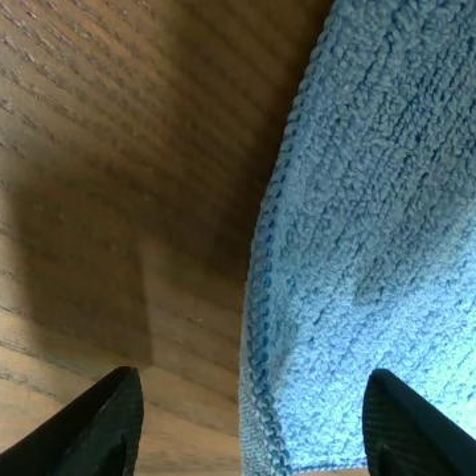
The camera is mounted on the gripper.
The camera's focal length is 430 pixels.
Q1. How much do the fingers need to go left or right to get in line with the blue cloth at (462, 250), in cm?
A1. Roughly 5.9 centimeters to the right for the blue cloth at (462, 250).

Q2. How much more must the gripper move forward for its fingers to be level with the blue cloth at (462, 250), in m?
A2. Approximately 0.033 meters.

